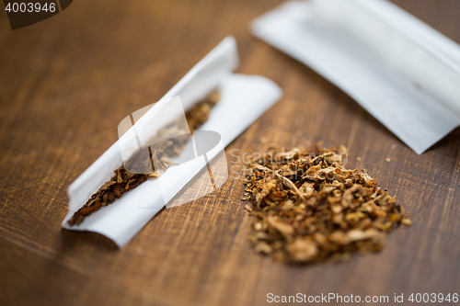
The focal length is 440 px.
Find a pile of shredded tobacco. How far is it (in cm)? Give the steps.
Pixel: (316, 206)
Endpoints: (247, 191), (408, 224)
Apparent span = √((408 - 247)² + (224 - 191)²) = 164 px
True span ≈ 3.4 cm
Depth = focal length · true span / apparent span = 440 · 3.4 / 164 = 9.1 cm
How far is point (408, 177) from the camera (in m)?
0.098
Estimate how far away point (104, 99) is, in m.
0.119
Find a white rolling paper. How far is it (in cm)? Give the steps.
Pixel: (220, 121)
Endpoints: (74, 230), (257, 75)
Apparent span = √((257 - 74)² + (230 - 75)²) = 240 px
True span ≈ 5.8 cm
Depth = focal length · true span / apparent span = 440 · 5.8 / 240 = 10.6 cm
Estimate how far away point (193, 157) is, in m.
0.102
